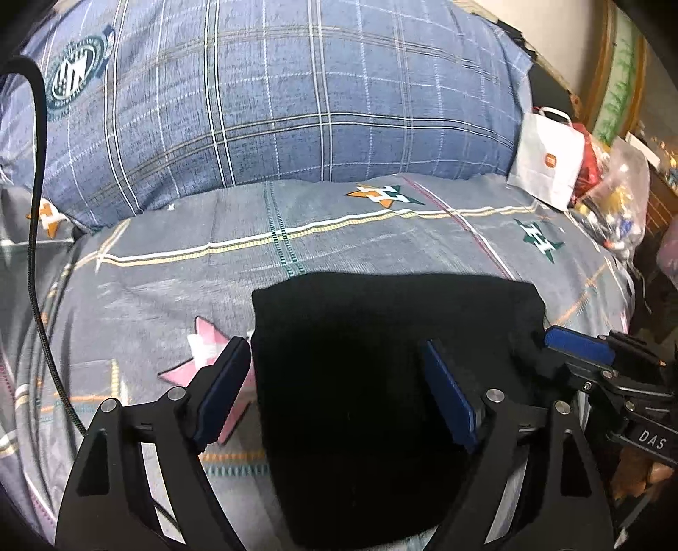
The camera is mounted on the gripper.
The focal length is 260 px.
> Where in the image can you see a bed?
[382, 237]
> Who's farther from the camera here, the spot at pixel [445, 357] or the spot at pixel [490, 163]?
The spot at pixel [490, 163].
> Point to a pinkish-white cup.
I can't spot any pinkish-white cup.
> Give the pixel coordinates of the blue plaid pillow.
[276, 106]
